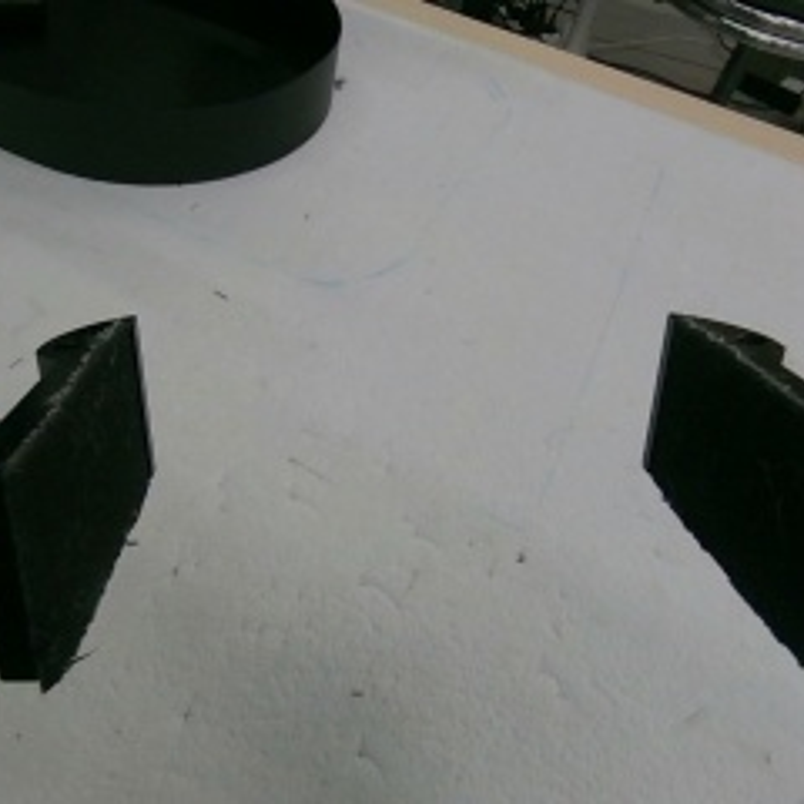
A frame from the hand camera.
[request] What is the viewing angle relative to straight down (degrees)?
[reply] 40
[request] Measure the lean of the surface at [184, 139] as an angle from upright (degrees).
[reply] 1
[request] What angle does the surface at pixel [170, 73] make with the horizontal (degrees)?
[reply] 0
